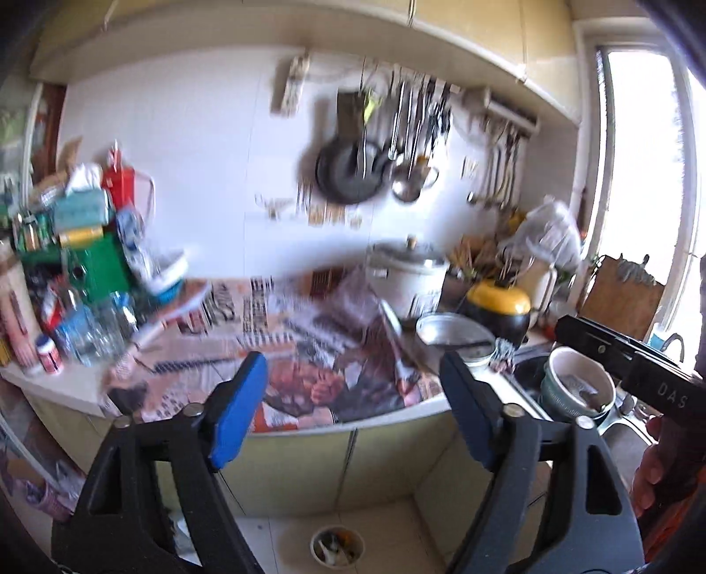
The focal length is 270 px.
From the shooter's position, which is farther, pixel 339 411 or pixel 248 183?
pixel 248 183

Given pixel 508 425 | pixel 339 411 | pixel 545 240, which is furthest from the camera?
pixel 545 240

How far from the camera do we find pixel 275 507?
64.1cm

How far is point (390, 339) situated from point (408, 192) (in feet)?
1.507

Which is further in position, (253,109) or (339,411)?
(253,109)

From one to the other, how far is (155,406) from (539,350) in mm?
1053

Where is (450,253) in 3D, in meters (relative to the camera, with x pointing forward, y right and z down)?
(0.995, 0.370, -0.120)

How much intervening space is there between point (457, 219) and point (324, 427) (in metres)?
0.887

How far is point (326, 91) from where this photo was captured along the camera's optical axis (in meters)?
0.680

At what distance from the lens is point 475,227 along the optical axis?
3.397 ft

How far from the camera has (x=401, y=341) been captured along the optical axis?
0.680 meters

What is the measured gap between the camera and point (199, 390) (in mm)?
439

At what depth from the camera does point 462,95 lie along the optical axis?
77.0cm

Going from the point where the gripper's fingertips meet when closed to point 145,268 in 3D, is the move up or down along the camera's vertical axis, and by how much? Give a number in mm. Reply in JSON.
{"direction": "up", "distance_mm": 81}

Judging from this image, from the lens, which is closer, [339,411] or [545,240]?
[339,411]

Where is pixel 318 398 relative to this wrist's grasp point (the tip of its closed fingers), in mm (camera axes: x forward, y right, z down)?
(359, -68, 184)

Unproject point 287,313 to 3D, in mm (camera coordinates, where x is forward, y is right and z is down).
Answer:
(762, -192, 82)

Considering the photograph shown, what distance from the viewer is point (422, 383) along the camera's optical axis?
55.8cm

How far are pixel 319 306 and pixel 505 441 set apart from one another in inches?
30.72

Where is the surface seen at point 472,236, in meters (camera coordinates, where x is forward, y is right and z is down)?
(1.049, 0.497, -0.204)

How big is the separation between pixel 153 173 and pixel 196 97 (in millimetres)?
272

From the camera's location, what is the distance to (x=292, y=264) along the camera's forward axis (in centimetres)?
89.2

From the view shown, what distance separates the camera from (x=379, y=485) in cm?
70.2

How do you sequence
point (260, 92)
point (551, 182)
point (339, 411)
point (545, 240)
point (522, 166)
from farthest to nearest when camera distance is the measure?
point (522, 166)
point (551, 182)
point (545, 240)
point (260, 92)
point (339, 411)

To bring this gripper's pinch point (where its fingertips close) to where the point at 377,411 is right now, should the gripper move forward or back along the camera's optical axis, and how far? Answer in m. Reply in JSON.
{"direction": "forward", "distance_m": 0.350}

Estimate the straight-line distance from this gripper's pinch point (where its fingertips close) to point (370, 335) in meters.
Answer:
0.551

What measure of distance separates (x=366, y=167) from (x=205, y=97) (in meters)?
0.554
